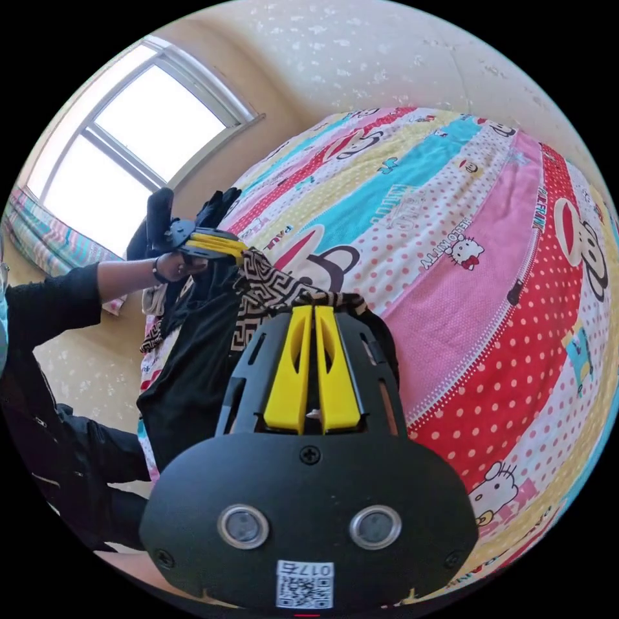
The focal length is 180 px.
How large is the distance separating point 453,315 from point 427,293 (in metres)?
0.04

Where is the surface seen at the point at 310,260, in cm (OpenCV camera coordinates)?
(0.2, -7.6, 27.4)

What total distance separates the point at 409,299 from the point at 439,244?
8.9 cm

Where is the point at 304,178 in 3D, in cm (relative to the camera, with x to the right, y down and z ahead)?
(-1.3, -35.3, 41.7)

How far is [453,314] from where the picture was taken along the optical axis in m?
0.15

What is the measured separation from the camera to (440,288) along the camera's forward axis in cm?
16.5

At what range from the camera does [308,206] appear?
13.58 inches

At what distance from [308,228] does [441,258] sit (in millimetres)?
225

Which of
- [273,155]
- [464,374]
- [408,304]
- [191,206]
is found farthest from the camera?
[191,206]

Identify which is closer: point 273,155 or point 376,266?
point 376,266

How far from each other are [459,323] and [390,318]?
0.07 m

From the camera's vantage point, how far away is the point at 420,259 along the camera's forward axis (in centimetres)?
19.2

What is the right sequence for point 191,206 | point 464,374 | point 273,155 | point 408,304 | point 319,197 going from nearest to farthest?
1. point 464,374
2. point 408,304
3. point 319,197
4. point 273,155
5. point 191,206

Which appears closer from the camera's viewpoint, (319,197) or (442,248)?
(442,248)

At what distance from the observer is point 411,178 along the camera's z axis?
245 millimetres

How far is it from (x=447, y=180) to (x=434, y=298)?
0.780 feet

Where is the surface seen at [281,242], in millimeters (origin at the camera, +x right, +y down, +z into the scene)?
(-53, -127, 329)

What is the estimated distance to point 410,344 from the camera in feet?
0.53

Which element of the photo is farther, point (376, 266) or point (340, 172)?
point (340, 172)

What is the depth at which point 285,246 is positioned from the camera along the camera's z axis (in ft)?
1.04

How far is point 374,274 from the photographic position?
0.21m

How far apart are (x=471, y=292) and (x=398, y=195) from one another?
19.8 centimetres

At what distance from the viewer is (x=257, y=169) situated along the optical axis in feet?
2.35
